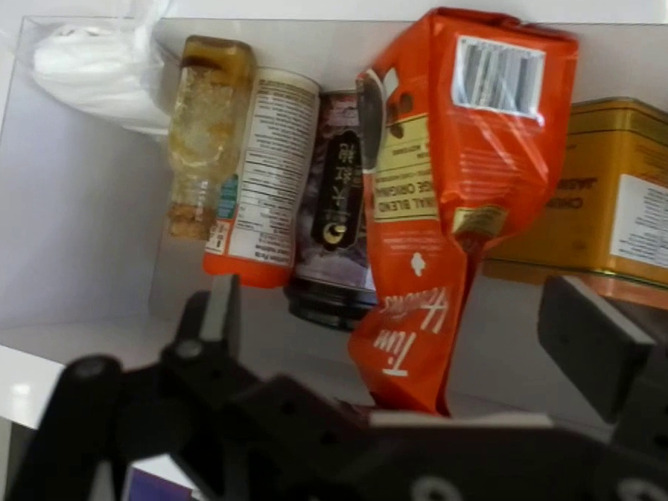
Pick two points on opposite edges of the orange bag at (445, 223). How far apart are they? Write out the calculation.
Actual span: about 18.2 cm
Opposite edges: (419, 412), (475, 11)
Span in the image = sqrt((475 - 419)^2 + (412 - 11)^2) = 405 px
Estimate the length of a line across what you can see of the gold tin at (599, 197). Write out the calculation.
Actual span: about 9.9 cm
Opposite edges: (586, 272), (617, 97)
Span in the image = sqrt((617 - 586)^2 + (272 - 97)^2) = 178 px
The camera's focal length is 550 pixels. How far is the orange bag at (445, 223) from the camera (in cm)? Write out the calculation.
Distance from the camera = focal length * actual span / span in the image = 550 * 18.2 / 405 = 24.7 cm
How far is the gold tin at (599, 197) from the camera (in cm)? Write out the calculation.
Distance from the camera = focal length * actual span / span in the image = 550 * 9.9 / 178 = 30.6 cm
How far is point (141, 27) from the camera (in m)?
0.31
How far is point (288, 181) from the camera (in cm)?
36.2
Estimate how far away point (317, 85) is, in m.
0.38
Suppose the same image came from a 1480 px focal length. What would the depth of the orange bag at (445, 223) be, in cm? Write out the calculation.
Distance from the camera = focal length * actual span / span in the image = 1480 * 18.2 / 405 = 66.5 cm
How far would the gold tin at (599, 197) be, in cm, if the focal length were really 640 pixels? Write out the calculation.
Distance from the camera = focal length * actual span / span in the image = 640 * 9.9 / 178 = 35.6 cm
